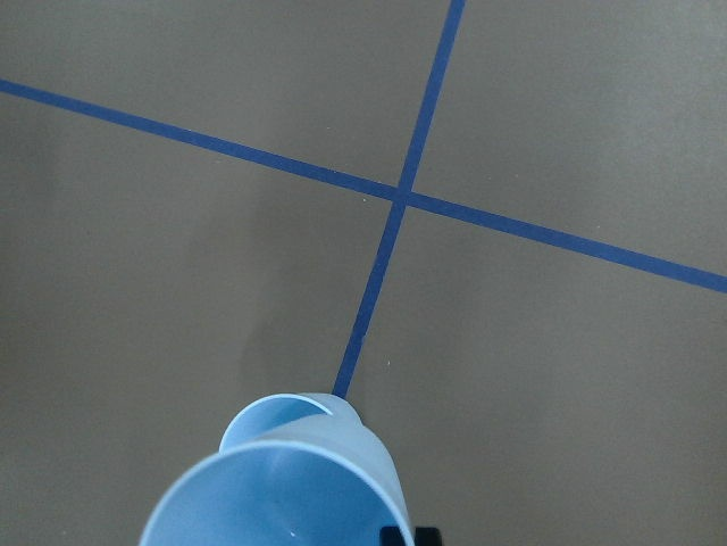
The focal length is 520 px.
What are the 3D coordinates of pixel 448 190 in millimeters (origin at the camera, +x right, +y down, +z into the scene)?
(58, -55, 361)

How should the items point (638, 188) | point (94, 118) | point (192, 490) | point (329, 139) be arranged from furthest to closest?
point (94, 118)
point (329, 139)
point (638, 188)
point (192, 490)

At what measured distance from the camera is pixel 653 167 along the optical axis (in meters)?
0.339

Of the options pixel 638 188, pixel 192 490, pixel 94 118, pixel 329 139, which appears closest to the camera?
pixel 192 490

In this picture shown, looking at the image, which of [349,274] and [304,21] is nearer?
[349,274]

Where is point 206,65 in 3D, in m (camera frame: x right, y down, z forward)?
(-0.121, -0.158, 0.402)

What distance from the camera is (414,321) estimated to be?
356mm

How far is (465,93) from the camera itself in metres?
0.365

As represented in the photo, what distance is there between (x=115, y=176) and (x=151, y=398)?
0.172 metres

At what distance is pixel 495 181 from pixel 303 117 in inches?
5.74

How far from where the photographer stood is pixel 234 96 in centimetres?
39.5

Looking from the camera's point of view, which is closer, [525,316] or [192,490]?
[192,490]

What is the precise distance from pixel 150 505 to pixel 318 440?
247mm

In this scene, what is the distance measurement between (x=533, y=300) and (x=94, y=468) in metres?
0.338

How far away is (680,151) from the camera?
0.337m

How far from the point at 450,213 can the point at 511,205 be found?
0.041 metres

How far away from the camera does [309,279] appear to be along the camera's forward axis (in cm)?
37.1

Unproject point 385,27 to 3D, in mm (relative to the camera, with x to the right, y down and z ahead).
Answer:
(16, -176, 379)

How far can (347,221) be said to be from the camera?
1.215 ft

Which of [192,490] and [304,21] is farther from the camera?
[304,21]

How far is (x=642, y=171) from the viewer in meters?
0.340

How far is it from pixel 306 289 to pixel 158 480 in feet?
0.573

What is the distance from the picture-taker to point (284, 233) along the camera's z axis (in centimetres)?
37.8
